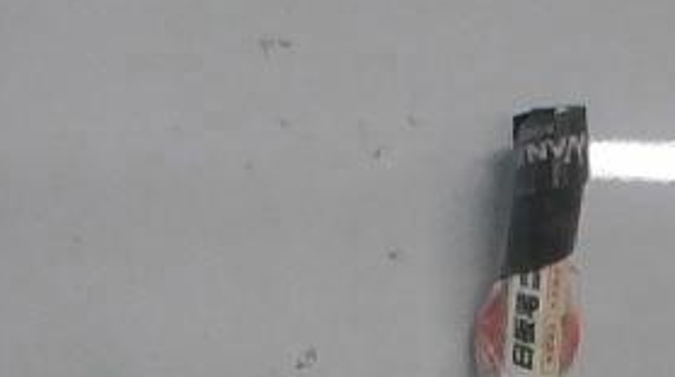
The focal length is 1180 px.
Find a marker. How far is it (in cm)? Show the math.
Position in the image: (528, 325)
Edges: (476, 336), (575, 350)
Size in the image = √((575 - 476)² + (350 - 336)²) = 100 px
Real size ≈ 2.8 cm
Distance = focal length · real size / size in the image = 1180 · 2.8 / 100 = 33.0 cm
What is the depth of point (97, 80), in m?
0.341
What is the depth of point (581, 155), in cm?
31.4
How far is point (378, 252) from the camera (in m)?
0.347
